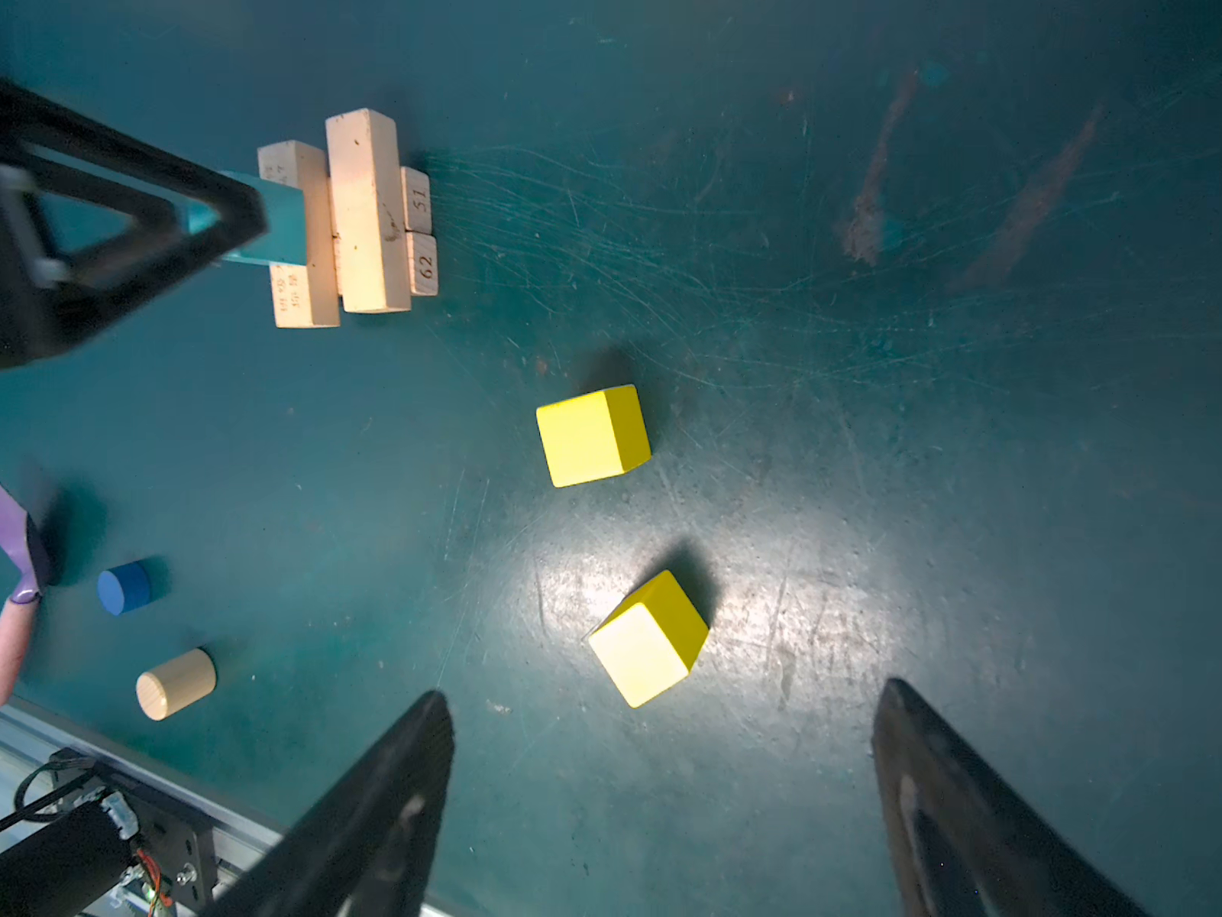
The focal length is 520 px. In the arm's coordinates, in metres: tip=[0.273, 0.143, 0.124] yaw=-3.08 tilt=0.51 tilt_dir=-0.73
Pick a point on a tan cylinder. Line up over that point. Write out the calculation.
Tan cylinder: at (176, 682)
Going straight down, the gripper lands at: (753, 523)
Error right in the picture ≈ -0.360 m
Error up in the picture ≈ -0.130 m
Picture right, in the arm's axes = (cos(yaw), sin(yaw)) = (cos(-3.08), sin(-3.08)) = (-0.998, -0.062)
Picture up, in the arm's axes = (-sin(yaw), cos(yaw)) = (0.062, -0.998)
Move = error right × picture right + error up × picture up = -0.360 × (-0.998, -0.062) + (-0.130) × (0.062, -0.998) = (0.351, 0.152) m
Goal = tip + move = (0.273, 0.143) + (0.351, 0.152) = (0.624, 0.295) m
Distance to move = √(0.351² + 0.152²) = 0.382 m
Lined up before moving (within 0.02 m)? 0.382 ≥ 0.02, so no
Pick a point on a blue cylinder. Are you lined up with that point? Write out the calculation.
Blue cylinder: at (124, 587)
Going straight down, the gripper lands at: (753, 523)
Error right in the picture ≈ -0.420 m
Error up in the picture ≈ -0.082 m
Picture right, in the arm's axes = (cos(yaw), sin(yaw)) = (cos(-3.08), sin(-3.08)) = (-0.998, -0.062)
Picture up, in the arm's axes = (-sin(yaw), cos(yaw)) = (0.062, -0.998)
Move = error right × picture right + error up × picture up = -0.420 × (-0.998, -0.062) + (-0.082) × (0.062, -0.998) = (0.414, 0.108) m
Goal = tip + move = (0.273, 0.143) + (0.414, 0.108) = (0.687, 0.251) m
Distance to move = √(0.414² + 0.108²) = 0.428 m
Lined up (within 0.02 m)? 0.428 ≥ 0.02, so no
